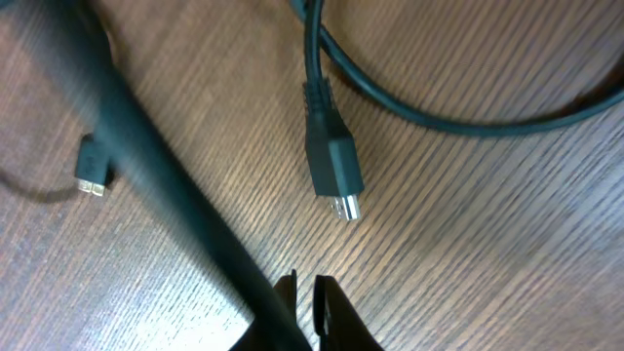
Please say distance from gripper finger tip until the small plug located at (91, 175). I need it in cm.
11.7 cm
